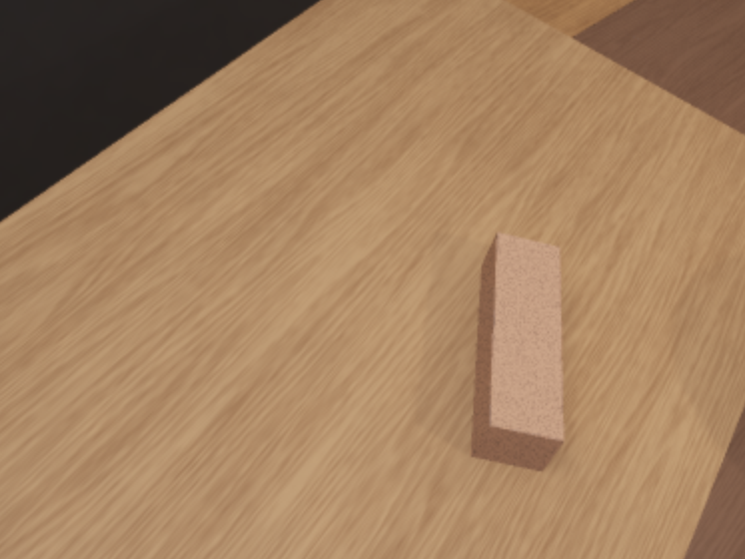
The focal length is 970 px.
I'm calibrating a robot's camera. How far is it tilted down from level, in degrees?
About 50 deg.
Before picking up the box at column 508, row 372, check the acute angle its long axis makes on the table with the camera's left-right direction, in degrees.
About 83 deg.
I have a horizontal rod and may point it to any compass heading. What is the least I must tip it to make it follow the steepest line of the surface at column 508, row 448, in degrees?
About 90 deg.
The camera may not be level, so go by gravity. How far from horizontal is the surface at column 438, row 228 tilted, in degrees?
About 0 deg.
